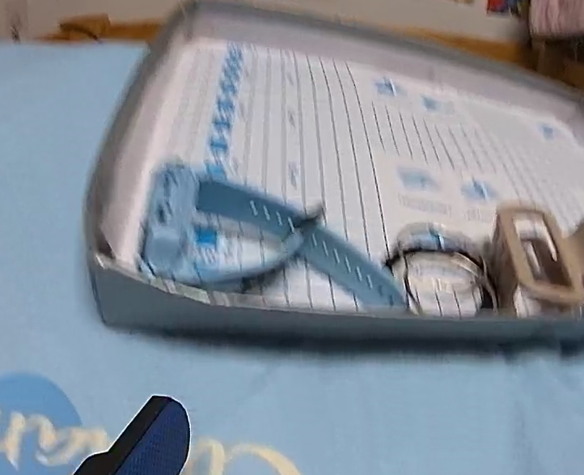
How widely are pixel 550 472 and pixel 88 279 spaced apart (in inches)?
7.48

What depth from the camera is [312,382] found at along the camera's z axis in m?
0.174

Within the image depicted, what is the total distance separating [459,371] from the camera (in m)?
0.187

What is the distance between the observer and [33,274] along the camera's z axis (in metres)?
0.176

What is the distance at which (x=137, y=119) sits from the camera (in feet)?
0.769

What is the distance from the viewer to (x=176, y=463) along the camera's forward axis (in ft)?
0.344

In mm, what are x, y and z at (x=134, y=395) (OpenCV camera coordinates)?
(-55, 51, 157)

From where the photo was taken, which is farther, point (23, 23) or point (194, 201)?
point (23, 23)

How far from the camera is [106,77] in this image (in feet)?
0.905

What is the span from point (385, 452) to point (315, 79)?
248 millimetres

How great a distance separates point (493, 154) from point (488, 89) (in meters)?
0.096

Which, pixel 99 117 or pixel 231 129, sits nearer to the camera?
pixel 99 117

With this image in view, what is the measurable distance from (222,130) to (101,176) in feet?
0.297

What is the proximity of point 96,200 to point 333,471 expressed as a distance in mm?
126

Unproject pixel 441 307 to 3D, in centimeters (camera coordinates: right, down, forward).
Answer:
(6.4, 3.1, 20.8)

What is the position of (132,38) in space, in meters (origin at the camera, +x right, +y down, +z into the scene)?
(-0.363, -0.426, 0.988)

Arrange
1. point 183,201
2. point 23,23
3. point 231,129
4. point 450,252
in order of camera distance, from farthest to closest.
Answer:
point 23,23 → point 231,129 → point 450,252 → point 183,201

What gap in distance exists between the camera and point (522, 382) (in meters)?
0.186

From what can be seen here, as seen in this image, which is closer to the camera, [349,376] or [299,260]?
[349,376]

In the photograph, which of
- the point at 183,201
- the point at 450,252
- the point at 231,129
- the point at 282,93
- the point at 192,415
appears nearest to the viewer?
the point at 192,415

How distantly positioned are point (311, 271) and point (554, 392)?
0.117 m

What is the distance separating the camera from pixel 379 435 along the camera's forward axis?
6.28 inches

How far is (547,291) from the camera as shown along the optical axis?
18.8cm
